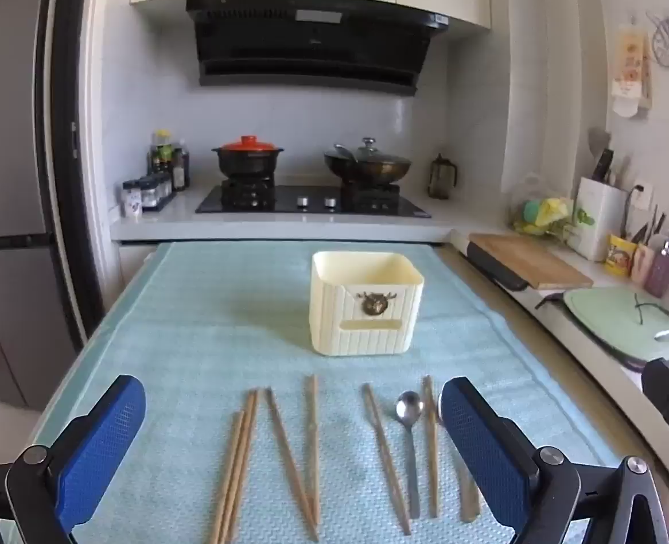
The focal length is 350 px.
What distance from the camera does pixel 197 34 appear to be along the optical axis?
1.001m

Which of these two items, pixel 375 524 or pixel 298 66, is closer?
pixel 375 524

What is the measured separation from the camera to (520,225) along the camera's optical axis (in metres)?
1.091

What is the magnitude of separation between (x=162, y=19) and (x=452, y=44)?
1232 mm

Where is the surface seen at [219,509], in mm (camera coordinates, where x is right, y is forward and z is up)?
(-106, 277, -234)

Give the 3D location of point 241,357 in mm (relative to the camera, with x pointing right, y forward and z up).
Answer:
(-141, 519, -132)

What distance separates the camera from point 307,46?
1.132 metres

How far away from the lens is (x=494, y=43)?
1010 millimetres

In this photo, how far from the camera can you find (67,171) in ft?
2.362

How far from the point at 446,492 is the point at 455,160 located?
136.5 centimetres

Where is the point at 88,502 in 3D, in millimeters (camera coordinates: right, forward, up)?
(-60, 58, -58)

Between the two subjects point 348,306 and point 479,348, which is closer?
point 348,306

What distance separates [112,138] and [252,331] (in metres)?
0.764

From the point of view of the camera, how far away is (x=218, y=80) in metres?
1.187

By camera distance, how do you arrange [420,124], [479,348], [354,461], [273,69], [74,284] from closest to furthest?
[354,461], [479,348], [74,284], [273,69], [420,124]

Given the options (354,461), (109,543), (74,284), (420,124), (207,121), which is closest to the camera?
(109,543)

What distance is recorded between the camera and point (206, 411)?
1.338 ft

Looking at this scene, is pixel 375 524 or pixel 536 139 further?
pixel 536 139

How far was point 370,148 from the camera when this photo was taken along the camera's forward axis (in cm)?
122.2

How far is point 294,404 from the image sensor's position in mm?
440

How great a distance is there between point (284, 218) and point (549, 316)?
74.0cm

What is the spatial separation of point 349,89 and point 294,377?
1.289 meters

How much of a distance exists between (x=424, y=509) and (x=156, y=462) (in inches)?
11.73
